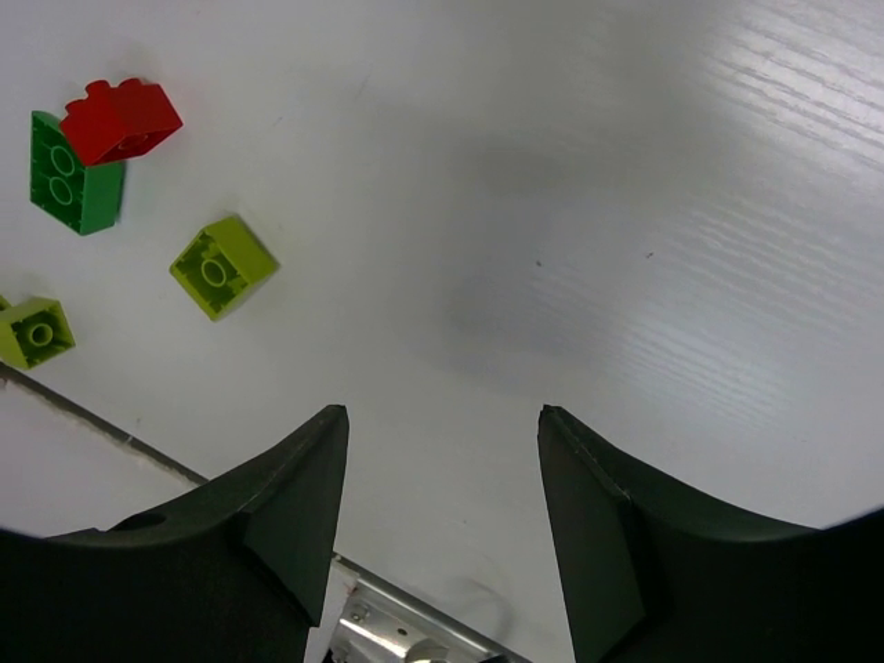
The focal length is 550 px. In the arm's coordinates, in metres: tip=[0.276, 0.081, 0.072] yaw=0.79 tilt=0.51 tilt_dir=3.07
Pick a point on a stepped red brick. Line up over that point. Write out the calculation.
Stepped red brick: pixel (115, 125)
Where the gripper would land: (518, 296)
Offset right in the image ~ -0.160 m
Offset up in the image ~ 0.066 m
Image right, in the arm's axes = (cos(yaw), sin(yaw)) = (cos(0.79), sin(0.79)) = (0.704, 0.710)
Image up, in the arm's axes = (-sin(yaw), cos(yaw)) = (-0.710, 0.704)
Move = offset right * image right + offset up * image up = -0.160 * (0.704, 0.710) + 0.066 * (-0.710, 0.704) = (-0.159, -0.067) m
New position = tip + move = (0.276, 0.081) + (-0.159, -0.067) = (0.117, 0.014) m
Distance to move = sqrt((-0.159)**2 + (-0.067)**2) = 0.173 m
Lined up before the move (within 0.02 m)? 0.173 >= 0.02, so no
